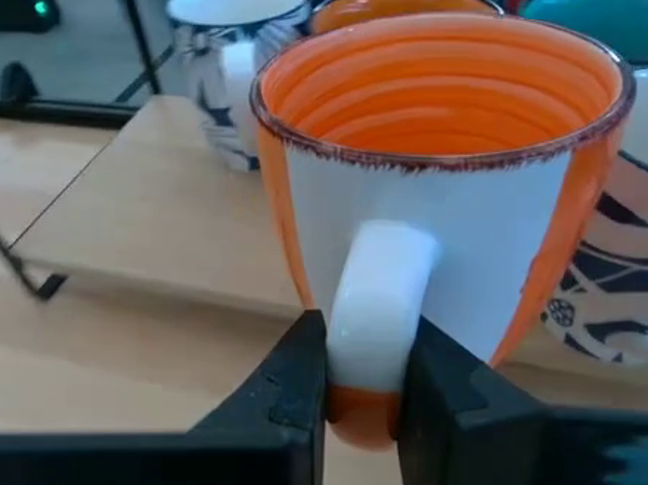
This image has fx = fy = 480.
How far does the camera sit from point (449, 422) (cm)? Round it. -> 6 cm
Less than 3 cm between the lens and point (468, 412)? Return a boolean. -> False
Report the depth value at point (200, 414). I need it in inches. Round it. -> 10 in
